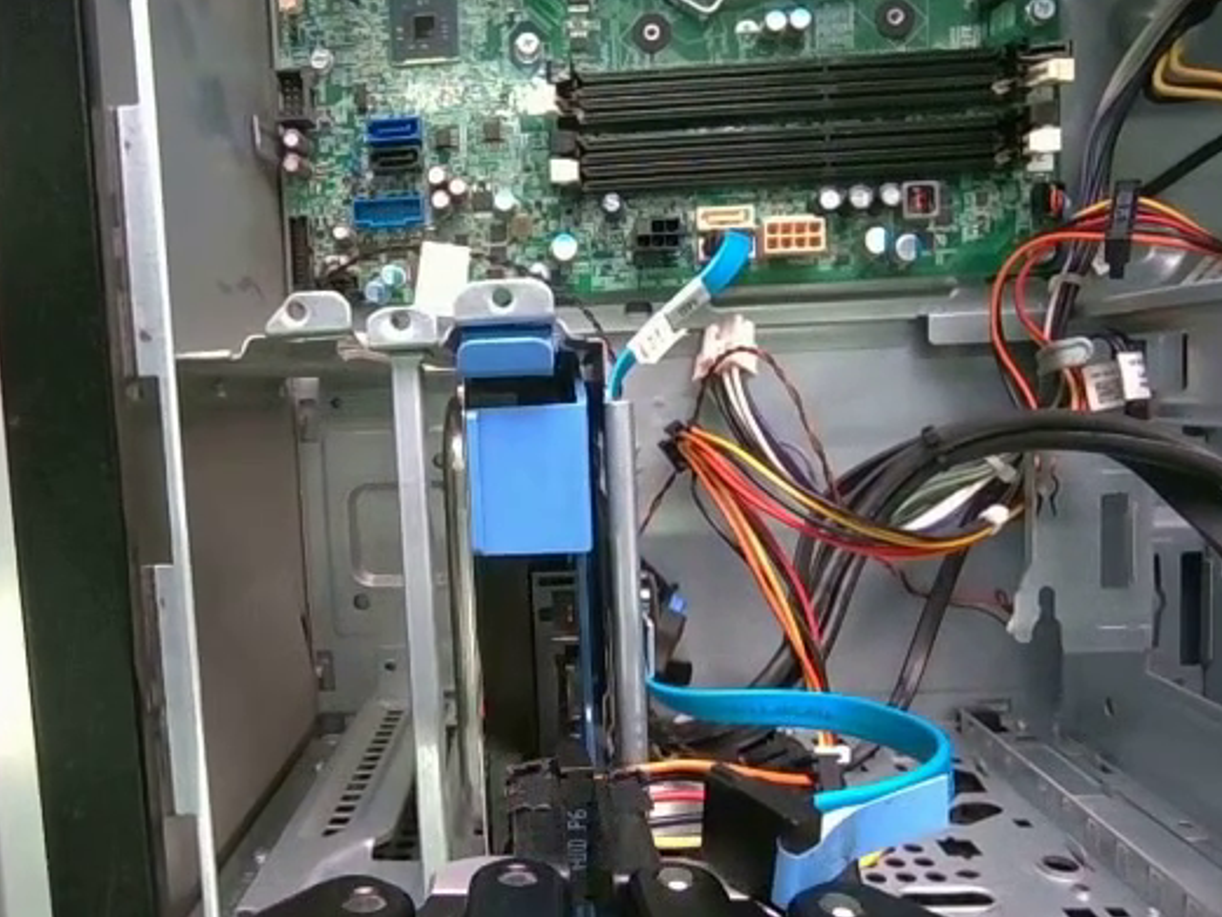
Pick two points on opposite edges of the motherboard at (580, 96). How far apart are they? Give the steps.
True size: about 24.2 cm
Edge pixels: (280, 96), (1056, 96)
Apparent size = 1056 - 280 = 776 px
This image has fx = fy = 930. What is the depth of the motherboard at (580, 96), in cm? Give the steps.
Depth = focal length * true size / apparent size = 930 * 24.2 / 776 = 29.0 cm
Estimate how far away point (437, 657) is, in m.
0.174
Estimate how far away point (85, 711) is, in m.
0.156
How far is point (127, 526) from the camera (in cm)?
15.4
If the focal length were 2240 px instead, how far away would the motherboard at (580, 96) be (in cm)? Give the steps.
Depth = focal length * true size / apparent size = 2240 * 24.2 / 776 = 69.9 cm
